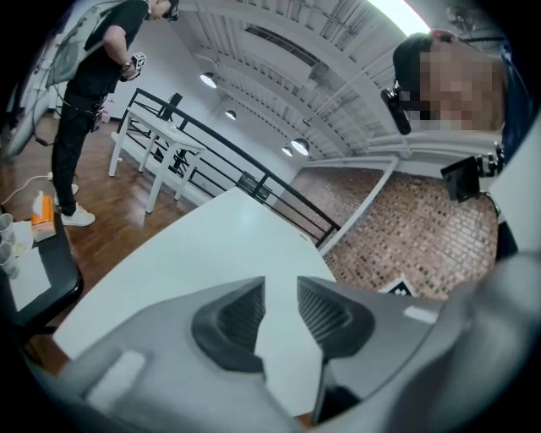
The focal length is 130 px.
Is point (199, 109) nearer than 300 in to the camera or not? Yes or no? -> yes
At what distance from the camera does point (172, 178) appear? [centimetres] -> 142.5
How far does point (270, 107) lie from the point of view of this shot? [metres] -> 3.461
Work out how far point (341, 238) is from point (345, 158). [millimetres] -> 2153
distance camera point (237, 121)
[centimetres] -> 396.4
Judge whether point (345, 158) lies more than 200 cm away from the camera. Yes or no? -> yes
